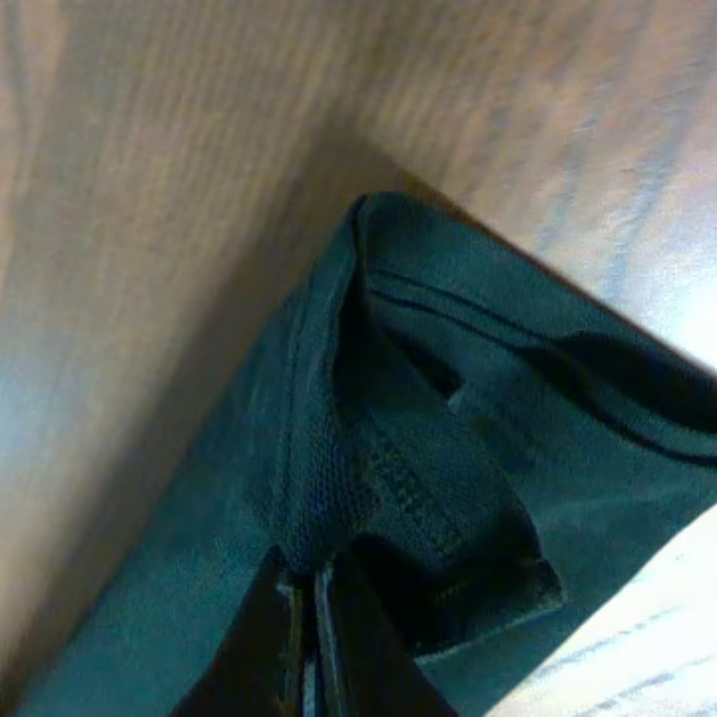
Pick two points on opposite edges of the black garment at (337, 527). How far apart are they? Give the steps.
Physical span ≈ 13.3 cm
Edge pixels: (198, 437), (541, 658)
Span in pixels = √((541 - 198)² + (658 - 437)²) = 408 px
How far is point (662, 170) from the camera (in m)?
0.145
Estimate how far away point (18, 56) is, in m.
0.204
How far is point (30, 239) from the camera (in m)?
0.231
